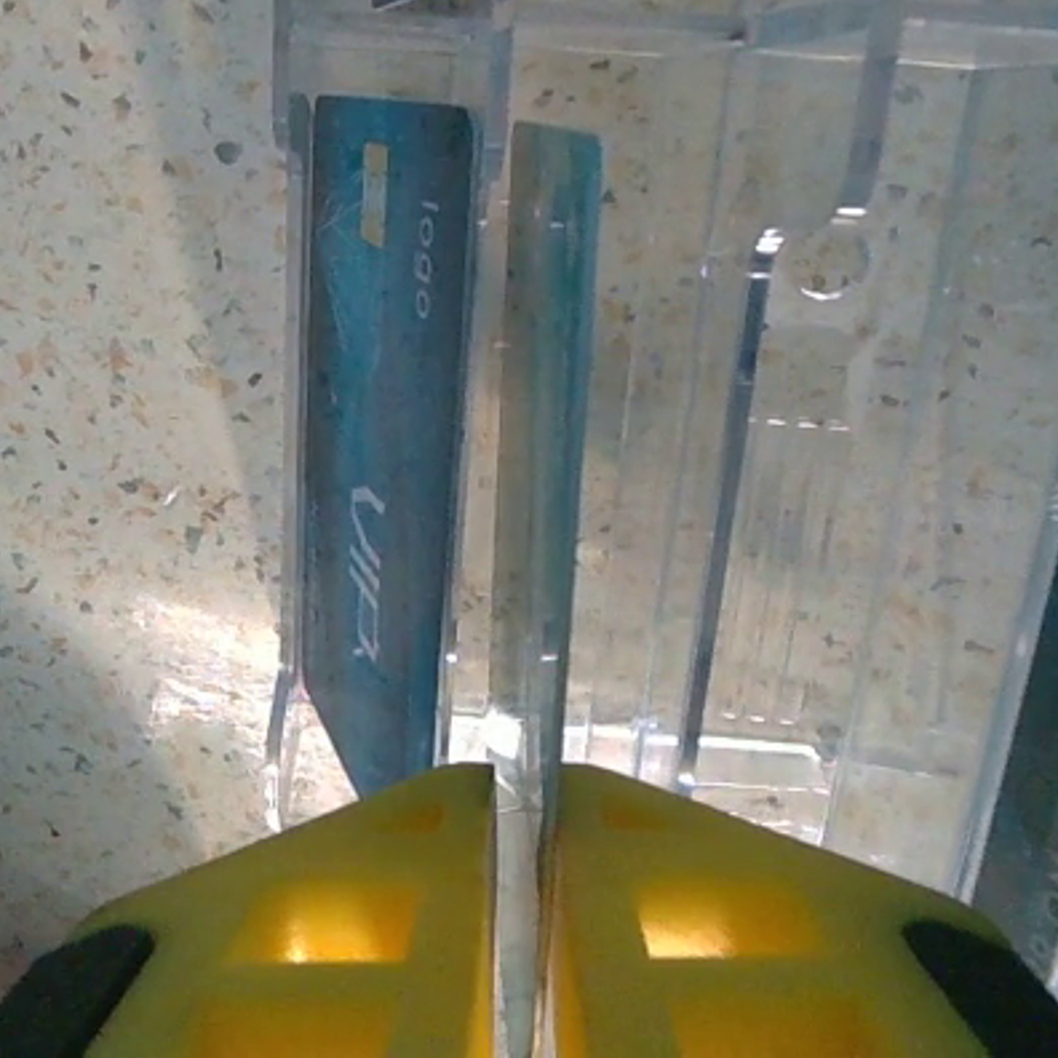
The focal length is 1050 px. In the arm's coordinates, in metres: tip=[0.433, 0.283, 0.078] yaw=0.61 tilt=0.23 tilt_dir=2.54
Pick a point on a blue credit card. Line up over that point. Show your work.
Blue credit card: pixel (388, 161)
Going straight down, the gripper lands at: (550, 560)
Gap right in the picture ≈ -0.016 m
Gap up in the picture ≈ 0.056 m
Picture right, in the arm's axes = (cos(yaw), sin(yaw)) = (cos(0.61), sin(0.61)) = (0.820, 0.573)
Picture up, in the arm's axes = (-sin(yaw), cos(yaw)) = (-0.573, 0.820)
Move = gap right · picture right + gap up · picture up = -0.016 · (0.820, 0.573) + 0.056 · (-0.573, 0.820) = (-0.045, 0.037) m
Target = tip + move = (0.433, 0.283) + (-0.045, 0.037) = (0.388, 0.320) m
Distance to move = √((-0.045)² + 0.037²) = 0.058 m
Lined up to begin with (within 0.02 m)? 0.058 ≥ 0.02, so no
